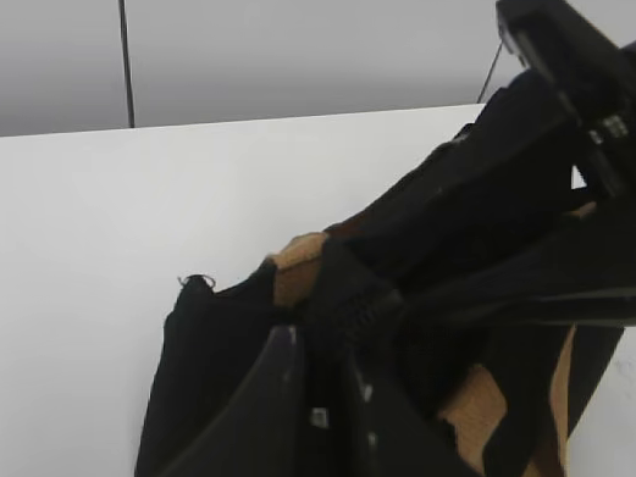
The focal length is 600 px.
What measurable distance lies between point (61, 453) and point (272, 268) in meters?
0.213

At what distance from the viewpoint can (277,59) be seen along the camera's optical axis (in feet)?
1.876

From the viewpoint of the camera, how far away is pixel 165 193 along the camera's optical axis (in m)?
0.487

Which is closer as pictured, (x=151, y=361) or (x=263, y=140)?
(x=151, y=361)

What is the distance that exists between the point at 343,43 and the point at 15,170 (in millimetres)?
315

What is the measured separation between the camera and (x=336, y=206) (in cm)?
49.2

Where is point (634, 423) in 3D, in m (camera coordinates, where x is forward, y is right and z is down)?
(0.394, 0.202, 0.118)

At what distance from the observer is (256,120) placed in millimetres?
564

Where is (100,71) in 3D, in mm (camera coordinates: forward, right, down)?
(538, -197, -152)

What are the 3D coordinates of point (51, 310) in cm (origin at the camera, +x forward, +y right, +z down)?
(40.5, -17.9, 4.8)

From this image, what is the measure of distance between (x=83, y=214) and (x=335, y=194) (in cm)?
20.1

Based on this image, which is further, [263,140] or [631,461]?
[263,140]

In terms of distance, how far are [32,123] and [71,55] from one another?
8.8 cm

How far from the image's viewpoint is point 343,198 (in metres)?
0.500

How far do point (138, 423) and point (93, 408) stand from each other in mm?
30

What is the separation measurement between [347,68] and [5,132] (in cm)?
33.6

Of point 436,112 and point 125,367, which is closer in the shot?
point 125,367

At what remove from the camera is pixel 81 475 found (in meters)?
0.339

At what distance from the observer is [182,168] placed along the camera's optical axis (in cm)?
50.9

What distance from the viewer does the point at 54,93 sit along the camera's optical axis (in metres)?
0.545

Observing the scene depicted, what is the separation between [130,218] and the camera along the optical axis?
0.465m
